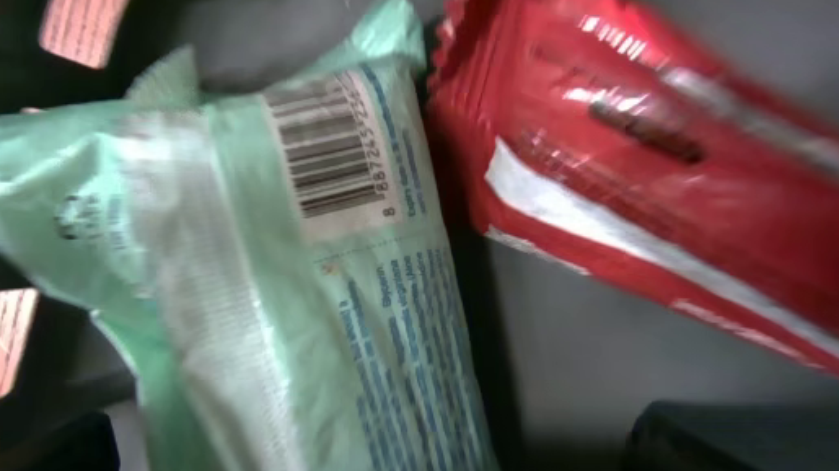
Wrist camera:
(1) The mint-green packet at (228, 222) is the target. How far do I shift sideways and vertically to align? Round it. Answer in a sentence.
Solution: The sideways and vertical offset from the gripper's axis to the mint-green packet at (228, 222) is 2 centimeters to the left and 4 centimeters up.
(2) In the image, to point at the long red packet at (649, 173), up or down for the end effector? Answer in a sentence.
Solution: In the camera picture, the vertical way to aim at the long red packet at (649, 173) is up.
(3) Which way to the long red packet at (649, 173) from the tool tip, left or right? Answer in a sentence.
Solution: Measured against the claw, the long red packet at (649, 173) lies right.
